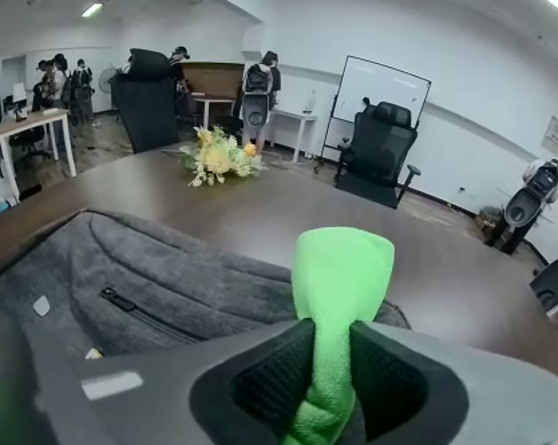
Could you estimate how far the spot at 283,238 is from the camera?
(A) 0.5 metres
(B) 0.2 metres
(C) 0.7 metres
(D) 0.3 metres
(D) 0.3 metres
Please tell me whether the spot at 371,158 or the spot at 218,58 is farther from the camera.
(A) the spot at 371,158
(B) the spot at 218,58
(B) the spot at 218,58
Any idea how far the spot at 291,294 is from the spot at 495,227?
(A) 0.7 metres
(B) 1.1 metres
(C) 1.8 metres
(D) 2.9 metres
(D) 2.9 metres
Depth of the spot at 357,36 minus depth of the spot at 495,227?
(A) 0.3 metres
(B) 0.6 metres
(B) 0.6 metres
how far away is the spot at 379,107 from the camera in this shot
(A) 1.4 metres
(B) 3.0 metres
(A) 1.4 metres
